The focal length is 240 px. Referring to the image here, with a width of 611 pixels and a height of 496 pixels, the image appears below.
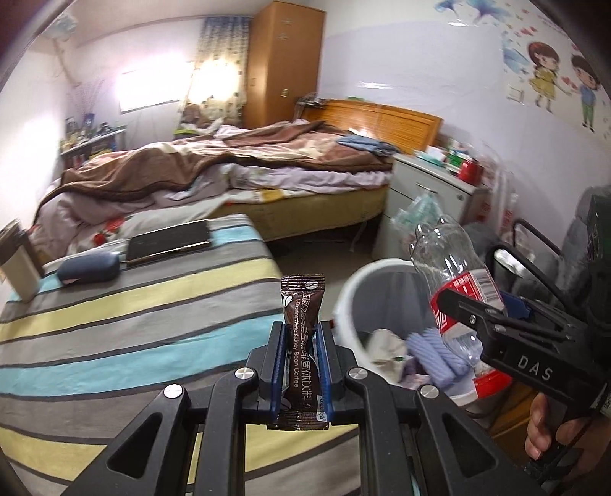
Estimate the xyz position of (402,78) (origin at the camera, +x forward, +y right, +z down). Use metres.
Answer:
(1.090, 0.673, -1.283)

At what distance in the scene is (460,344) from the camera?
128mm

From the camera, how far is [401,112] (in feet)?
3.712

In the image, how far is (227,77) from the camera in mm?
1921

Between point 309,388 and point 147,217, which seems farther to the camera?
point 147,217

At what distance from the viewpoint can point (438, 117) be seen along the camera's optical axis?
93.8 centimetres

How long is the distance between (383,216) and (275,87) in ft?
5.539

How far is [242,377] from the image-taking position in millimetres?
72

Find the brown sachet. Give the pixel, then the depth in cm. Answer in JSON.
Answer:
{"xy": [302, 347], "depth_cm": 10.7}

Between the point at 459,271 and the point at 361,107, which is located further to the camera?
the point at 361,107

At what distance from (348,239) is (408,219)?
0.418 meters

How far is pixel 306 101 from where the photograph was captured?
174.1 centimetres

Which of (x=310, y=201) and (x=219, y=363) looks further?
(x=310, y=201)

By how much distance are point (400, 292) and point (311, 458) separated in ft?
0.964

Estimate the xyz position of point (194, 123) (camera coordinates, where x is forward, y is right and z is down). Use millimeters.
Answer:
(2023, -1194, -1592)

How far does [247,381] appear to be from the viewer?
7.1 cm

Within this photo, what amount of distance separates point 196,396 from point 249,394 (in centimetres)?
2.0

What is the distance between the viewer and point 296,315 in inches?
4.81
